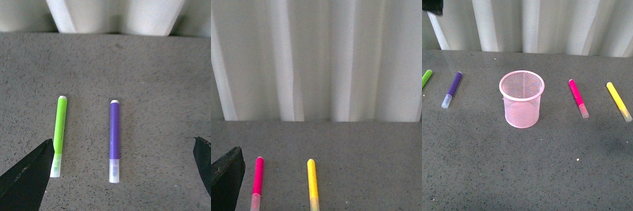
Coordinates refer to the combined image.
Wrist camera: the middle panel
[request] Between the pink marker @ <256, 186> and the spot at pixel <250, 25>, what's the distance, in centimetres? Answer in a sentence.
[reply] My estimate is 35.6cm.
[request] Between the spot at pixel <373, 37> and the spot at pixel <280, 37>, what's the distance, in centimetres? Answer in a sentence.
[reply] My estimate is 21.5cm.
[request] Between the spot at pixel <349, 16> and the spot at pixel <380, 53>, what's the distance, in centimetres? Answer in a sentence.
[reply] My estimate is 12.8cm.
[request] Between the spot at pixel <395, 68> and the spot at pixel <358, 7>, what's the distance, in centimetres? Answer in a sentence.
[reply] My estimate is 18.0cm.
